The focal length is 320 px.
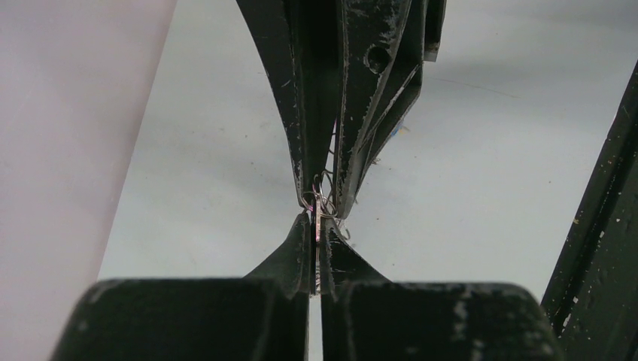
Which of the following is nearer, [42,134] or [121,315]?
[121,315]

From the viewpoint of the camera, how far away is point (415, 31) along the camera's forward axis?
12.2 centimetres

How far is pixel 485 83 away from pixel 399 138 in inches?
4.86

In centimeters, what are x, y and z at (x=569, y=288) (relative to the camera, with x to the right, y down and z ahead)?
(27.6, 11.9, 35.5)

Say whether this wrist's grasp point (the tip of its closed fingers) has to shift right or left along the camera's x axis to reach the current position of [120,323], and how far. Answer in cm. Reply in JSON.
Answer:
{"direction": "left", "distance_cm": 1.8}

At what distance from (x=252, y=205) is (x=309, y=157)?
39.2cm

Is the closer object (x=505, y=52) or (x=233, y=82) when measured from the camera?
(x=505, y=52)

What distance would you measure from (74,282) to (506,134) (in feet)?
2.586

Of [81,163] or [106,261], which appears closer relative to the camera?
[81,163]

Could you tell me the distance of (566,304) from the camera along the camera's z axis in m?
0.355

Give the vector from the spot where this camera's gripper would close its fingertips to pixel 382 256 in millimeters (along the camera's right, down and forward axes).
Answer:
(84, 82, 287)

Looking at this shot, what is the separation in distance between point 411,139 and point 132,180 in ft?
1.742

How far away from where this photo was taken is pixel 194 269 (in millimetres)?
558

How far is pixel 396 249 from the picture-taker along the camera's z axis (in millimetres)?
430

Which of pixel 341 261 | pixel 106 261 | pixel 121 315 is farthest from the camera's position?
pixel 106 261

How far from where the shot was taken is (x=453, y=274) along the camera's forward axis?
40.1cm

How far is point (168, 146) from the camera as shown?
1.960 ft

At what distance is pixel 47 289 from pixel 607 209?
861 mm

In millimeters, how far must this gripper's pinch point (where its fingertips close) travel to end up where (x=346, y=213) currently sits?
16

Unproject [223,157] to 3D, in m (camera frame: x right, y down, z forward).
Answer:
(-0.167, -0.040, 0.548)

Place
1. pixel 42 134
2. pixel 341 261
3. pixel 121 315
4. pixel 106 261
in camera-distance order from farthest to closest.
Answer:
pixel 106 261, pixel 42 134, pixel 341 261, pixel 121 315

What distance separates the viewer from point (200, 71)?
1.898 feet

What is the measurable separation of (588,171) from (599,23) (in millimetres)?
166

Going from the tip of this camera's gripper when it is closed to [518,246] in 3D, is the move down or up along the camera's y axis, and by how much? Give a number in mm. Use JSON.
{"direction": "down", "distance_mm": 57}

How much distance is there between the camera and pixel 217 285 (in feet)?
0.113

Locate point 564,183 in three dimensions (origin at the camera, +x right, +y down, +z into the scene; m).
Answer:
(0.275, 0.002, 0.363)

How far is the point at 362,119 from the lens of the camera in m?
0.124
